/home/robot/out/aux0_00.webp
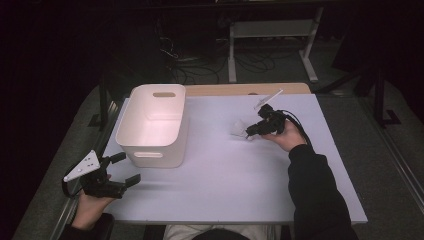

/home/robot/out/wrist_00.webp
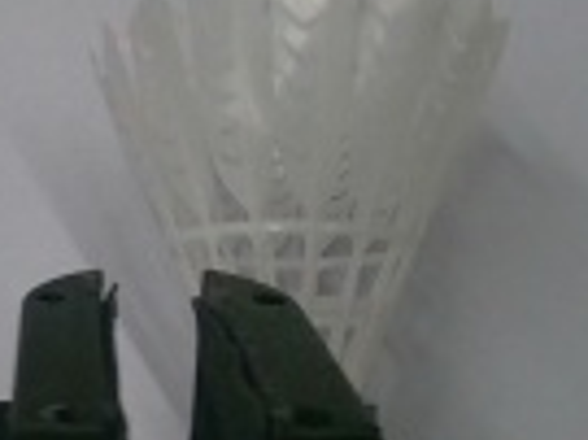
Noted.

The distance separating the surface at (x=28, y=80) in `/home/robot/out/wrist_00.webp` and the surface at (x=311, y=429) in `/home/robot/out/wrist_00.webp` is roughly 13.1 cm.
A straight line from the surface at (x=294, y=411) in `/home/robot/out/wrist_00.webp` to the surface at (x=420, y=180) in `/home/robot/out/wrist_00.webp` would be 7.0 cm long.
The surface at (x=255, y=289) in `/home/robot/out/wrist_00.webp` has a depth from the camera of 11.1 cm.
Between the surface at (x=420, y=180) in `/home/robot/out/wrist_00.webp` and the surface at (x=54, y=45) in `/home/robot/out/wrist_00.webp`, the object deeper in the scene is the surface at (x=54, y=45) in `/home/robot/out/wrist_00.webp`.
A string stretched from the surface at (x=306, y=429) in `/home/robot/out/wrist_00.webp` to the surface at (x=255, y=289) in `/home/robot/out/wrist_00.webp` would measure 3.5 cm.
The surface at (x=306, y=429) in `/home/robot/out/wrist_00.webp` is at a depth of 7.8 cm.
